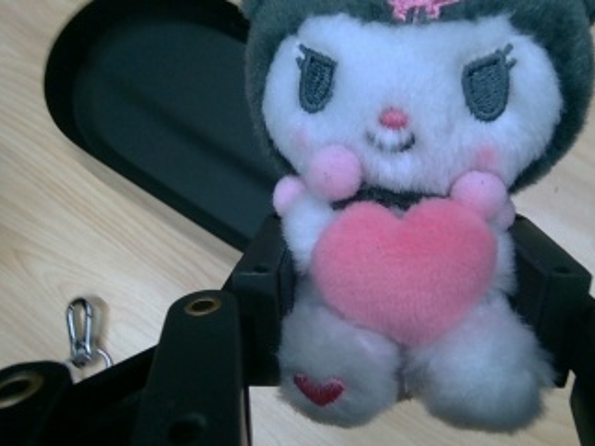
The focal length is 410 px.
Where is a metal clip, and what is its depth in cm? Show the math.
Position in the image: (80, 320)
Edges: (71, 304), (91, 362)
Size in pixels = √((91 − 71)² + (362 − 304)²) = 61 px
Physical size ≈ 4.5 cm
Depth = focal length × physical size ÷ size in pixels = 410 × 4.5 ÷ 61 = 30.2 cm
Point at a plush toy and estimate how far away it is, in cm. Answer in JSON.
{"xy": [419, 97], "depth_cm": 6.6}
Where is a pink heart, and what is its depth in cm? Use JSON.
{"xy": [402, 270], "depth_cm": 6.3}
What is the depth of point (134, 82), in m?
0.32
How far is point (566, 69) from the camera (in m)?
0.07
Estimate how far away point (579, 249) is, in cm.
28.5
